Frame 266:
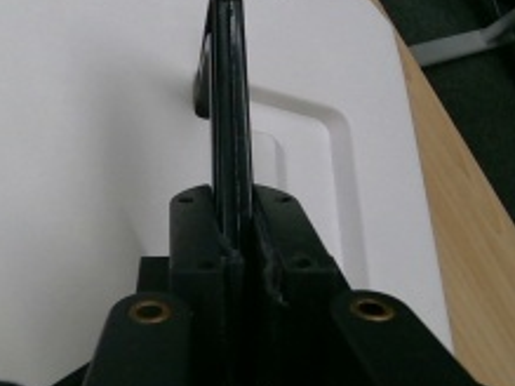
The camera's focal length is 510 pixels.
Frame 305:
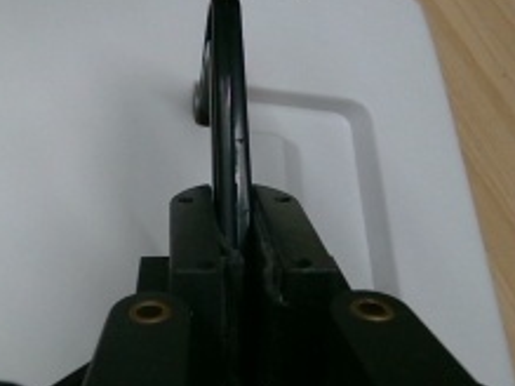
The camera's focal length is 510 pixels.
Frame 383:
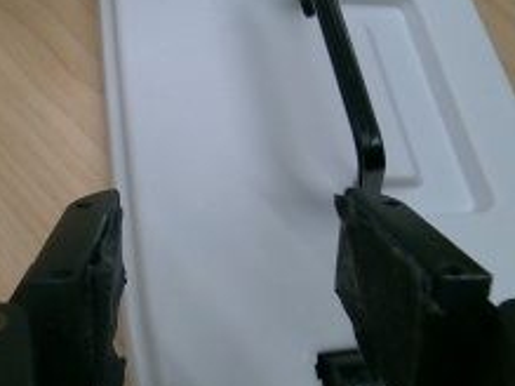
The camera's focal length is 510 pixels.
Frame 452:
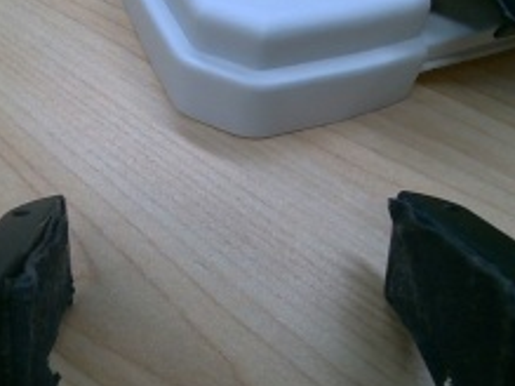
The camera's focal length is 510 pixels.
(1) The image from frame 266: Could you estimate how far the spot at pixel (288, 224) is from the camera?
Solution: approximately 9.1 centimetres
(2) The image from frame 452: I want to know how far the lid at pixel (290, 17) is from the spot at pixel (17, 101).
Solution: approximately 7.1 centimetres
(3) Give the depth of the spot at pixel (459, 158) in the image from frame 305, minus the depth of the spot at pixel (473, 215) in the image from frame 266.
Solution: -22.6 centimetres
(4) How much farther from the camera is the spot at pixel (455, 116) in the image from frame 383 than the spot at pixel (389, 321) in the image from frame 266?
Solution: 16.0 centimetres
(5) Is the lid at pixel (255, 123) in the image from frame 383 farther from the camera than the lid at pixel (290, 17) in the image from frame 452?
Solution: yep
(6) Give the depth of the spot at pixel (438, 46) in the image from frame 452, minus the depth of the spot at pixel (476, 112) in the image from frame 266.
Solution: -131.6 centimetres
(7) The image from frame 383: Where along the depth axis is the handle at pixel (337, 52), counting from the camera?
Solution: approximately 17.4 centimetres
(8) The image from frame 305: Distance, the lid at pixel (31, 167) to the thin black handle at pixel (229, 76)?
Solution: approximately 7.5 centimetres
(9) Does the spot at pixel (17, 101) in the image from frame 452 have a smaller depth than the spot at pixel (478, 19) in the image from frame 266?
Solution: yep
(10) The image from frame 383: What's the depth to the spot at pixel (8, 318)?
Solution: approximately 6.5 centimetres
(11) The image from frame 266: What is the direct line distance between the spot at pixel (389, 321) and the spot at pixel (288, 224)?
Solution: approximately 2.6 centimetres
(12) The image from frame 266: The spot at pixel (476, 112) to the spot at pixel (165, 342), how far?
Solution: approximately 151.4 centimetres
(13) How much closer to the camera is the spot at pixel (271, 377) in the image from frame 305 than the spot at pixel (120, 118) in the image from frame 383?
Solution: 10.8 centimetres
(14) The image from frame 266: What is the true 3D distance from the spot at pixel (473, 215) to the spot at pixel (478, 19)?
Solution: approximately 136.2 centimetres
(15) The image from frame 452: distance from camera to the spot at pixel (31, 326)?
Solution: approximately 6.3 centimetres
